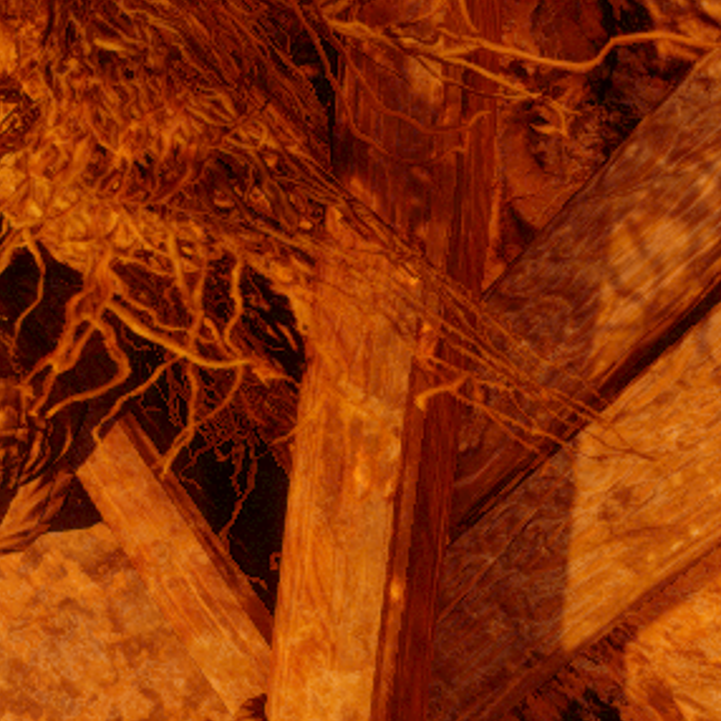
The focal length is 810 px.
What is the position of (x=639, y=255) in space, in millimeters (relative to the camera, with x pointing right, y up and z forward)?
(400, 153, 1279)

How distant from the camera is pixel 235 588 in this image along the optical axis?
1.34 meters

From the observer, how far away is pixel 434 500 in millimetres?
1132

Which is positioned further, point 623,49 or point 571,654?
point 623,49

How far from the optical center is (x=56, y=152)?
0.85 m

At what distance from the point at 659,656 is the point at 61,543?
1.47 m

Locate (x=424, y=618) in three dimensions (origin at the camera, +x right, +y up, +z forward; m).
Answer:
(0.08, -0.36, 1.14)

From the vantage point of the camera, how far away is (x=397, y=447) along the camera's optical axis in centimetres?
107

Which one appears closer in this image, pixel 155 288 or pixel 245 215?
pixel 245 215

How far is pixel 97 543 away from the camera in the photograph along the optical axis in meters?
2.05

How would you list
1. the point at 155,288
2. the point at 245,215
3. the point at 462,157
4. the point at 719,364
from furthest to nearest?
1. the point at 155,288
2. the point at 719,364
3. the point at 462,157
4. the point at 245,215

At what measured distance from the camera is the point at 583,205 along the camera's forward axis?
1.32 metres

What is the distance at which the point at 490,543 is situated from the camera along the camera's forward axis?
1.35 m

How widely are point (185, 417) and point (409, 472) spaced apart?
27.3 inches

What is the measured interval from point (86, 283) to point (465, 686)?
0.97m

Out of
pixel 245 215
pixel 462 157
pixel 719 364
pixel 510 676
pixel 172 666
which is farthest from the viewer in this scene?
pixel 172 666

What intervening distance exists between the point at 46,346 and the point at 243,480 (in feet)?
1.96

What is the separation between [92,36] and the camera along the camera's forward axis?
1034mm

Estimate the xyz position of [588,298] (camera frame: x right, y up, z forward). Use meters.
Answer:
(0.34, 0.09, 1.31)

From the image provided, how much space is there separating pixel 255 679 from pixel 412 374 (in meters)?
0.61

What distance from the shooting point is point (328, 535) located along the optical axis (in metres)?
1.10

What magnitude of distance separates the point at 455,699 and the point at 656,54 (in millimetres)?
1079

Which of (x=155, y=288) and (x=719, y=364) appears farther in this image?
(x=155, y=288)
